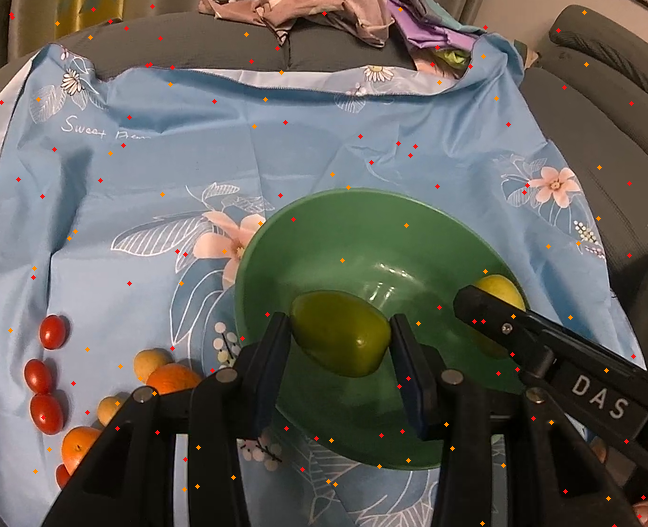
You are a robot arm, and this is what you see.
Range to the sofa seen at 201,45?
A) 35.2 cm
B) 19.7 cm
A

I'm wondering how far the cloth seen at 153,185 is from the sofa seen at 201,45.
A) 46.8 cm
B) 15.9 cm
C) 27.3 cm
C

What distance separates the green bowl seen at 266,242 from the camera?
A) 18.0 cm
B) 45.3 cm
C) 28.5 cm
A

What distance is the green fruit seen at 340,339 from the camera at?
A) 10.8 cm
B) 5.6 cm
A

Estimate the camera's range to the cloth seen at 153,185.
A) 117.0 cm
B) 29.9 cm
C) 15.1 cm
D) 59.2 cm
B

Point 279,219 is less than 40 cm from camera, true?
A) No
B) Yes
B

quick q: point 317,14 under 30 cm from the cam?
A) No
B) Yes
A

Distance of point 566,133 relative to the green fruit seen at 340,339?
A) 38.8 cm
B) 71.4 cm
B

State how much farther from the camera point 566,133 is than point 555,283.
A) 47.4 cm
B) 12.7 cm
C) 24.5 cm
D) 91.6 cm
B

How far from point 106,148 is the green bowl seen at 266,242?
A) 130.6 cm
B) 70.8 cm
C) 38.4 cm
C

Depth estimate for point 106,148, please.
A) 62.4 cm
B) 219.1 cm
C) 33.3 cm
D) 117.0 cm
C

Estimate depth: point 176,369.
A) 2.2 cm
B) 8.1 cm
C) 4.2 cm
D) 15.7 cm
D

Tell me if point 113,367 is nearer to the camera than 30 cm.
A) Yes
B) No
A

